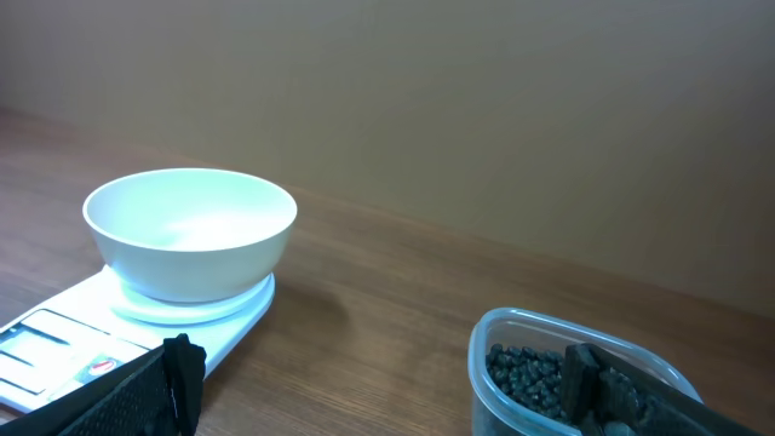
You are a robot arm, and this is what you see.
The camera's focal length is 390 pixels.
Q: My fingers vs the white scale @ [98, 325]: how far apart, left to right?
[a] 22.3 centimeters to the right [b] 22.3 centimeters to the left
A: b
Q: Fingertips to the white bowl @ [189, 224], what's the distance?
[a] 18.0 centimeters [b] 4.3 centimeters [c] 36.9 centimeters [d] 8.7 centimeters
A: c
Q: what is distance of the white scale @ [98, 325] to the camera
[a] 16.7 centimeters [b] 30.2 centimeters
A: b
